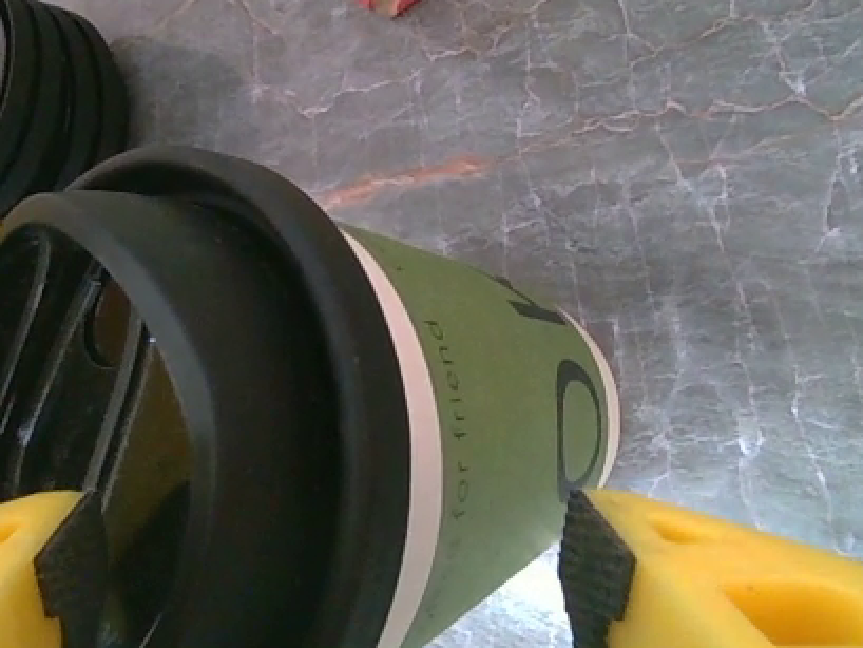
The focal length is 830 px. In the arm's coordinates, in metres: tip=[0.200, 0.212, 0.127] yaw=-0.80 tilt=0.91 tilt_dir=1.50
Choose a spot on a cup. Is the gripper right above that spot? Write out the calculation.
Cup: pixel (328, 425)
Going straight down, the gripper lands at: (355, 522)
Error right in the image: about -0.004 m
Error up in the image: about 0.011 m
Image right, in the arm's axes = (cos(yaw), sin(yaw)) = (cos(-0.80), sin(-0.80)) = (0.697, -0.717)
Image up, in the arm's axes = (-sin(yaw), cos(yaw)) = (0.717, 0.697)
Move = error right * image right + error up * image up = -0.004 * (0.697, -0.717) + 0.011 * (0.717, 0.697) = (0.005, 0.011) m
Target = tip + move = (0.200, 0.212) + (0.005, 0.011) = (0.205, 0.223) m
Length of the move = sqrt(0.005^2 + 0.011^2) = 0.012 m
Lined up (within 0.02 m)? 0.012 < 0.02, so yes
